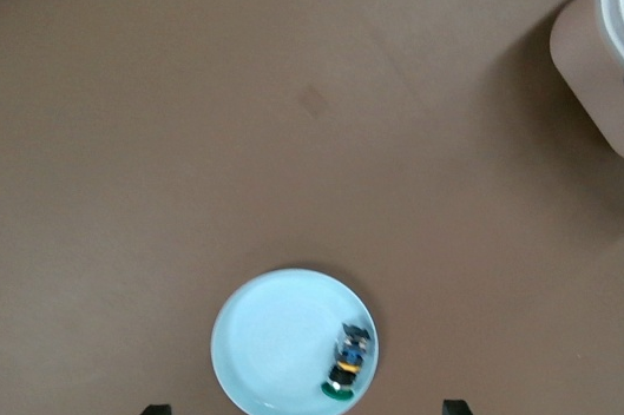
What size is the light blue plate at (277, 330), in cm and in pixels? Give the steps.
Physical span ≈ 18.4 cm
Edges: (237, 292), (352, 406)
Span in the image = √((352 − 237)² + (406 − 292)²) = 162 px
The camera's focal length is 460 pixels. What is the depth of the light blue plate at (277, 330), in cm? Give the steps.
Distance from the camera = focal length × physical span ÷ span in the image = 460 × 18.4 ÷ 162 = 52.2 cm
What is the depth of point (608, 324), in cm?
54.5
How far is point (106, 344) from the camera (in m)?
0.515
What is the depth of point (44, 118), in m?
0.477
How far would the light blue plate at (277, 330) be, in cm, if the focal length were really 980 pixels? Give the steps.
Distance from the camera = focal length × physical span ÷ span in the image = 980 × 18.4 ÷ 162 = 111.3 cm
